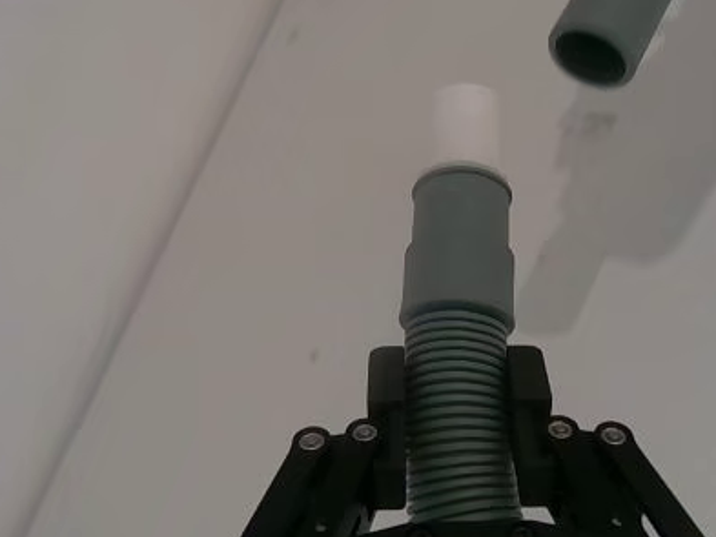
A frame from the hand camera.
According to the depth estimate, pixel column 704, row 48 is 326mm from the camera.
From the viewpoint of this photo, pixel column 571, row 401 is 284mm away.
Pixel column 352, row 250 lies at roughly 394mm from the camera.
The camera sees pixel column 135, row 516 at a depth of 392mm.
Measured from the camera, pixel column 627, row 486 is 134mm away.
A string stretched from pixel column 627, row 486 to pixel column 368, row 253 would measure 262mm.
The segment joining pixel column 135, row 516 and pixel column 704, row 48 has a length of 373mm.
